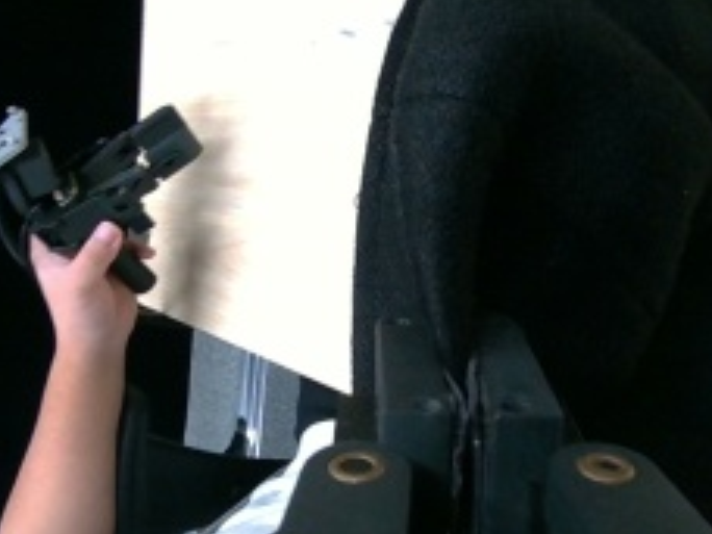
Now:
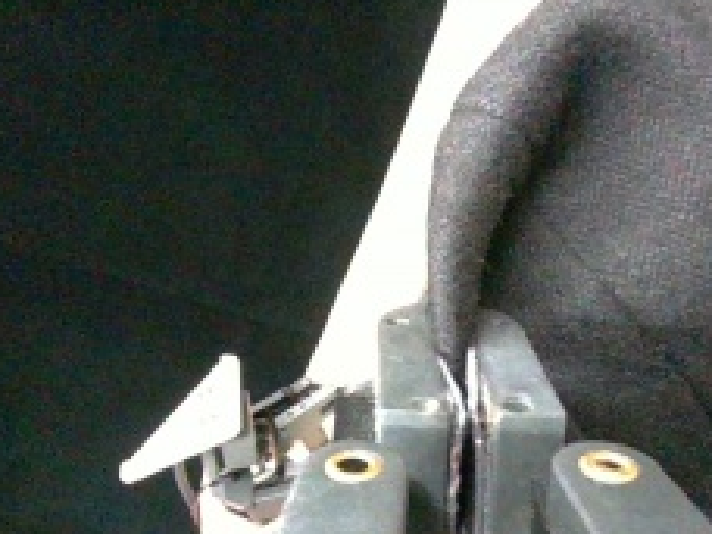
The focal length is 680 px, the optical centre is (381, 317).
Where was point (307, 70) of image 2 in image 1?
out of view
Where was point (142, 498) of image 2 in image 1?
hidden
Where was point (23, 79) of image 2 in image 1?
out of view
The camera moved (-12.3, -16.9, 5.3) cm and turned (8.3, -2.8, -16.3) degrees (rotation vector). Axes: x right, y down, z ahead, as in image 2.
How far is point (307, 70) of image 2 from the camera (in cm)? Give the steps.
In image 1: out of view, so can't triangulate
Depth by eye ≈ 126.2 cm
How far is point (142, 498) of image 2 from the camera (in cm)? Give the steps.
In image 1: hidden, so can't triangulate
Depth by eye ≈ 137.4 cm
